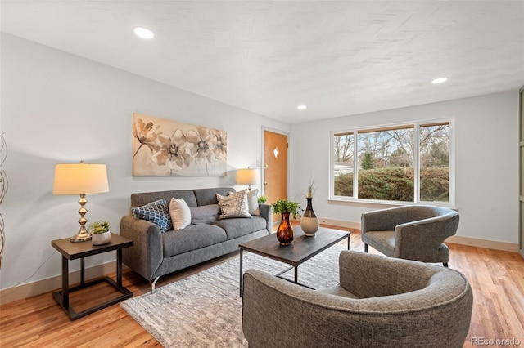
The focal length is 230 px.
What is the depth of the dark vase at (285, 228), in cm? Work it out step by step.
Opposite edges: (283, 212), (286, 245)
Physical size ≈ 31.1 cm
Size in the image = √((286 - 283)² + (245 - 212)²) = 33 px
Depth = focal length × physical size / size in the image = 230 × 31.1 / 33 = 216.8 cm
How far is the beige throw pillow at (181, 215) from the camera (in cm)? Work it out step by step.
Opposite edges: (173, 197), (181, 229)
Physical size ≈ 38.5 cm
Size in the image = √((181 - 173)² + (229 - 197)²) = 33 px
Depth = focal length × physical size / size in the image = 230 × 38.5 / 33 = 268.3 cm
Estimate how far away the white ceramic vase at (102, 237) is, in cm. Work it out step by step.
Opposite edges: (91, 240), (110, 237)
Physical size ≈ 17.3 cm
Size in the image = √((110 - 91)² + (240 - 237)²) = 19 px
Depth = focal length × physical size / size in the image = 230 × 17.3 / 19 = 209.4 cm
